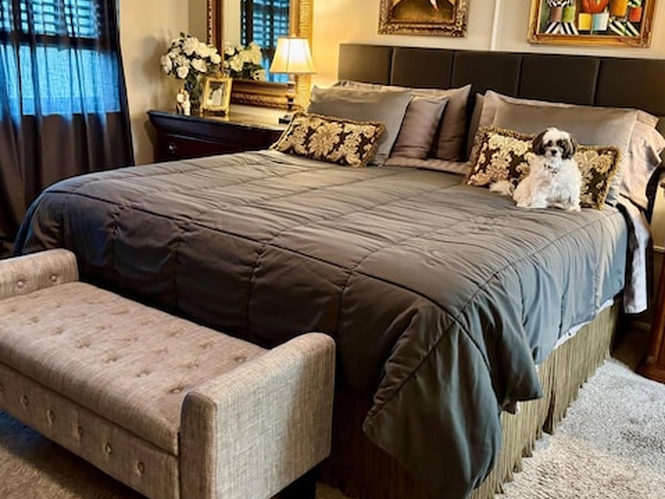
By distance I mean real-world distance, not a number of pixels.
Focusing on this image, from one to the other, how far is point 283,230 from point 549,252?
0.82 meters

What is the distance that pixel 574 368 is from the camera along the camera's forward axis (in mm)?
2399

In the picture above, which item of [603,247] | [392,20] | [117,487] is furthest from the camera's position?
[392,20]

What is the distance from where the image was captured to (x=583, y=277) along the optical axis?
2.16 m

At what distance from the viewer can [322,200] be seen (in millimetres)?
2336

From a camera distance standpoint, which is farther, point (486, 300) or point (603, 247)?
point (603, 247)

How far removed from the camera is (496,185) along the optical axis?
2.68 metres

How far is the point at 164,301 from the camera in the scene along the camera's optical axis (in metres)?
2.13

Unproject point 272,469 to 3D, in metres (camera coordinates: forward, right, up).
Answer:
(1.62, -0.15, -0.54)

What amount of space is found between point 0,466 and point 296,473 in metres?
0.99

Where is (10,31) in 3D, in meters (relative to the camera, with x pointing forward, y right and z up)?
(3.65, -1.82, 1.24)

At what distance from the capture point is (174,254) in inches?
81.5

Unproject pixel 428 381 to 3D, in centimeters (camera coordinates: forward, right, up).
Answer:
(152, 23, -31)

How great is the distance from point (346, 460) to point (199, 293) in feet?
2.21

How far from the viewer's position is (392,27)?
3.77 m

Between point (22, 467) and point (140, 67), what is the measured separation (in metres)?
3.16

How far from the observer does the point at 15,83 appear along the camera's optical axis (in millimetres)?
3742

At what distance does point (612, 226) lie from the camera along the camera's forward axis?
2440 mm

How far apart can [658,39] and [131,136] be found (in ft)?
10.8

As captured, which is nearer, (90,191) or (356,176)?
(90,191)

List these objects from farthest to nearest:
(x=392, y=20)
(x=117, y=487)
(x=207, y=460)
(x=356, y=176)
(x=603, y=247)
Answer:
(x=392, y=20) → (x=356, y=176) → (x=603, y=247) → (x=117, y=487) → (x=207, y=460)

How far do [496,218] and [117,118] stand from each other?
3.01 meters
